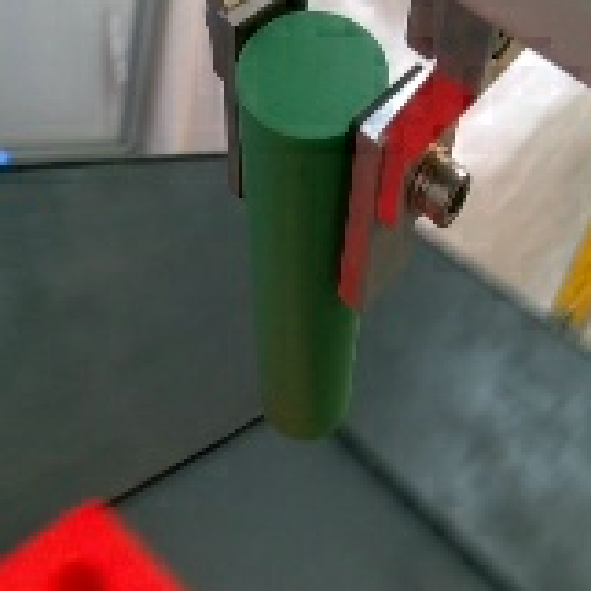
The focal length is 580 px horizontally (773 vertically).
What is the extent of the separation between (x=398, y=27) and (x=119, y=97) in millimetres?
568

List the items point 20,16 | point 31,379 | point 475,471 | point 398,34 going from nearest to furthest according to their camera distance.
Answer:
1. point 31,379
2. point 475,471
3. point 398,34
4. point 20,16

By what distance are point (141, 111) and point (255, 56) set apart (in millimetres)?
999

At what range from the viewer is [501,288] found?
64.2 cm

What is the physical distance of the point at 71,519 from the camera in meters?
0.370

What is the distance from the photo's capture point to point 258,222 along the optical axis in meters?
0.134

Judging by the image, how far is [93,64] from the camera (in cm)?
104.6

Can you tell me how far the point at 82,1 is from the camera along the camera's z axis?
99.2 centimetres

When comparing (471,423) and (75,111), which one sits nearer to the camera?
(471,423)

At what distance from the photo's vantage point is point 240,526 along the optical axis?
486 mm

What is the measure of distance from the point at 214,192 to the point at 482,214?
1.100 feet

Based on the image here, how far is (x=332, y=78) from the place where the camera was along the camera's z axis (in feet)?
0.400

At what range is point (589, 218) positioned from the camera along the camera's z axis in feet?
2.160

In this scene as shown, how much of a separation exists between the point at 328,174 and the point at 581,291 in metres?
0.611

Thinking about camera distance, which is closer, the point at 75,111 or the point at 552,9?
the point at 552,9

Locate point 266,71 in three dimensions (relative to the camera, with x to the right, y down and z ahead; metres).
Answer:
(-0.006, -0.035, 0.123)

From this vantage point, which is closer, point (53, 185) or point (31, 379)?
point (31, 379)

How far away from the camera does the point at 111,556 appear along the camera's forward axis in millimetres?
361

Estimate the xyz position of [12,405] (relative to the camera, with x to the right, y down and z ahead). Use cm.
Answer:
(-20.3, 5.9, 40.2)

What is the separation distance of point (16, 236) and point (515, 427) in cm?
47.7

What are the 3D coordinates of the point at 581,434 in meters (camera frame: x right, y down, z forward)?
(0.280, 0.103, 0.565)

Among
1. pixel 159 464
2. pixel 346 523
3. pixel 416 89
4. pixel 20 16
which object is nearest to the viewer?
pixel 416 89

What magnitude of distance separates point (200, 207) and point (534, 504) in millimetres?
389
